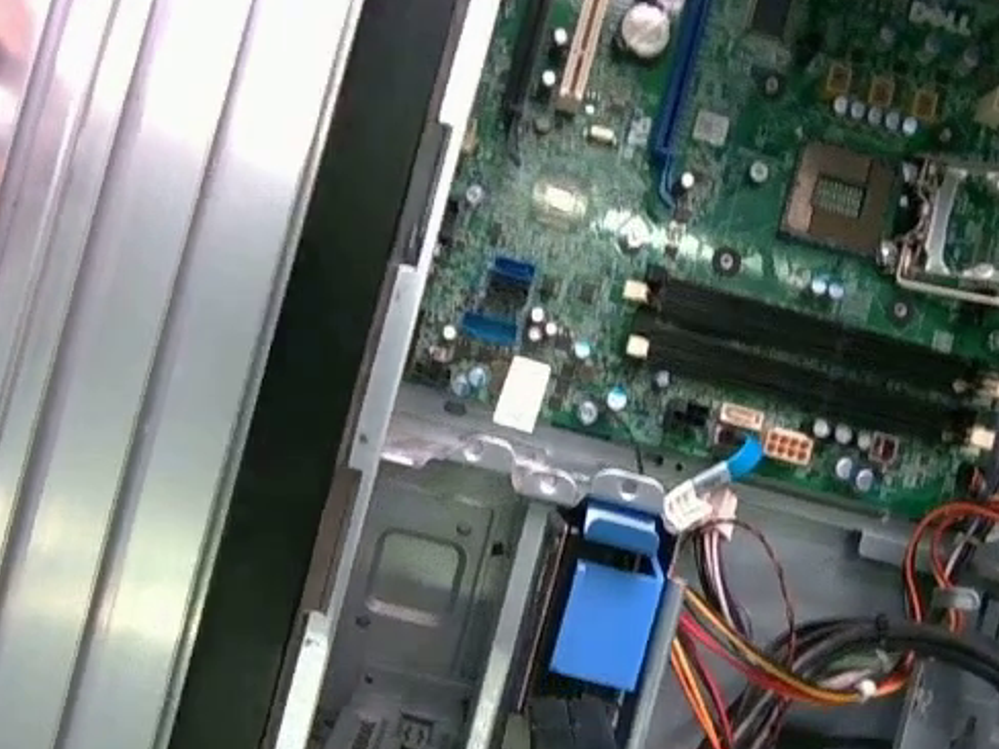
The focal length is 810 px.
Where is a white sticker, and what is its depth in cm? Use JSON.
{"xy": [518, 410], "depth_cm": 26.3}
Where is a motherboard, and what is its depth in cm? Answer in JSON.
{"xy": [764, 197], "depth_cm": 32.8}
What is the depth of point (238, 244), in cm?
33.8
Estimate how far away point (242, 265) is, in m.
0.339
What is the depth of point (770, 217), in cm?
32.8
